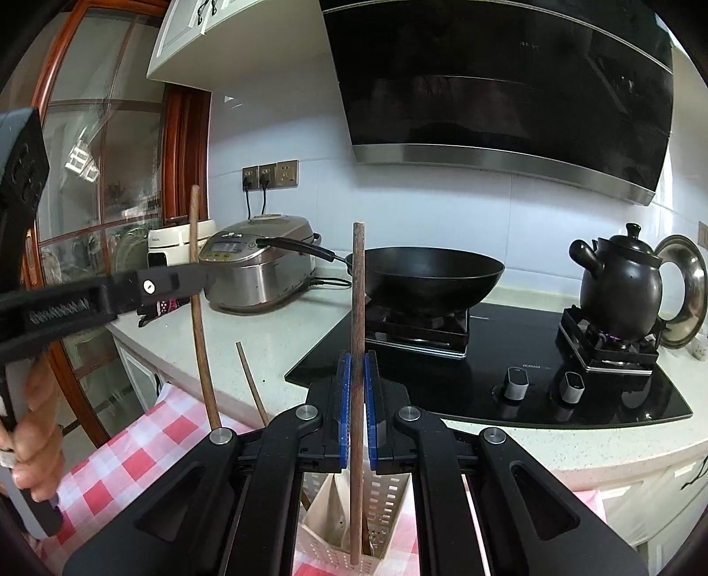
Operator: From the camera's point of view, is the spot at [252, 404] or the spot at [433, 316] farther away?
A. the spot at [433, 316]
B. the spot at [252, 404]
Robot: A.
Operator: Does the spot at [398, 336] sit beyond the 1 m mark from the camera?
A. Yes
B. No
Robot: B.
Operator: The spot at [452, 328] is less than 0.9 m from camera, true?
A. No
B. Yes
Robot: B.
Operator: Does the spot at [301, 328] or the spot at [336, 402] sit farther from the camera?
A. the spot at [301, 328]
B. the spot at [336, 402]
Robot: A.
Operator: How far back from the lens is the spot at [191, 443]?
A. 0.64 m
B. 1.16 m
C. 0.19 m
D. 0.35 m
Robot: D.
